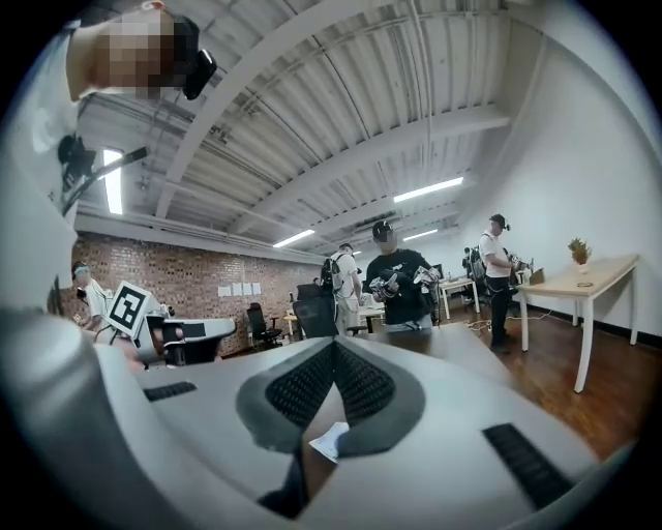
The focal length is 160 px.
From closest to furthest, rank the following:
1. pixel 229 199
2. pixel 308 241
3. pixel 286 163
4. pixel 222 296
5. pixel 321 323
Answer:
pixel 321 323 < pixel 286 163 < pixel 229 199 < pixel 222 296 < pixel 308 241

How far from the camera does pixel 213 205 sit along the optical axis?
2.45 metres

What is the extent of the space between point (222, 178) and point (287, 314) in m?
3.90

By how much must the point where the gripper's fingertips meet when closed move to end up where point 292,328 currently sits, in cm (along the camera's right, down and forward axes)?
(-118.2, 196.4, 421.5)

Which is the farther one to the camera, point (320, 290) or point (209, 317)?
point (209, 317)

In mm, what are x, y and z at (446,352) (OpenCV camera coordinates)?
(516, 415, 549)

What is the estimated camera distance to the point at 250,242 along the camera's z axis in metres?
3.54

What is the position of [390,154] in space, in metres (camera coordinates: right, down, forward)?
(0.751, -1.369, 1.708)

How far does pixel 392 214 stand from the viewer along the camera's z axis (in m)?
4.08

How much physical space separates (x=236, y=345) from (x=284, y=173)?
144.49 inches

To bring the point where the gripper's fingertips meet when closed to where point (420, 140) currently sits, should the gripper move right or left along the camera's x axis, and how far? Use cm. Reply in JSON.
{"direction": "right", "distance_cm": 109.1}

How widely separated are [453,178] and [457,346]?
7.989 feet

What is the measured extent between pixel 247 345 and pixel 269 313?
3.425ft

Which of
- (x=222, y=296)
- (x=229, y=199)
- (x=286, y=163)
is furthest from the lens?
(x=222, y=296)

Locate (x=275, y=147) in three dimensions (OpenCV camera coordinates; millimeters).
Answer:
(-733, -1469, 1686)

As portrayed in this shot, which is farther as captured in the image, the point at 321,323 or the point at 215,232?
the point at 215,232

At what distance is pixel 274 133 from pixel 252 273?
335.2 cm

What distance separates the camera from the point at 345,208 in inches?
141.00

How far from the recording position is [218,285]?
117.33 inches

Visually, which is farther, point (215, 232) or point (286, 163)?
point (215, 232)

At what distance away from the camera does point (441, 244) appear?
428.5cm

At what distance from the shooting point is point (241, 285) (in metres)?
3.49

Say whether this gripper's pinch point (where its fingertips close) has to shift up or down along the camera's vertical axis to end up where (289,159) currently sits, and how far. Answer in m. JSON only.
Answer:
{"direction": "up", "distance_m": 1.488}

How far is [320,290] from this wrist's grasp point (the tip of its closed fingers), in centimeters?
171.3

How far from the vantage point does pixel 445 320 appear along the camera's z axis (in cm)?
272.5

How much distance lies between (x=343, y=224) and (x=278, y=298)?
2.86m

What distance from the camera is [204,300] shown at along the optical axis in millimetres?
2614
